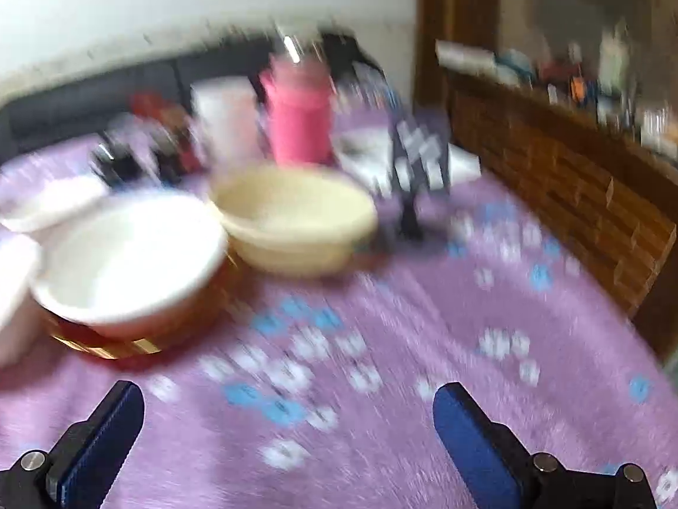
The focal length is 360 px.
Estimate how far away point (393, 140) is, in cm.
29.5
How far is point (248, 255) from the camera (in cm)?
29.6
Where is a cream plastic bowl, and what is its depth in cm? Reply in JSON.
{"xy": [292, 244], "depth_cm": 25.9}
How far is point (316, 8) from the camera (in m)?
1.38
